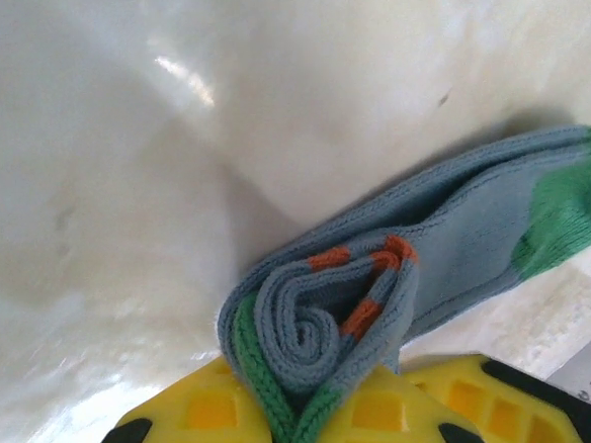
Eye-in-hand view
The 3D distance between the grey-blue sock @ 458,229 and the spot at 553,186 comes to 1.3 in.
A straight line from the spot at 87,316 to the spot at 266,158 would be 1.8 in long.
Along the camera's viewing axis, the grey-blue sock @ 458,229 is 4.2 in out.
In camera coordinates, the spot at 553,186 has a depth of 4.5 in.
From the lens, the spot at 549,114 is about 4.7 in away.
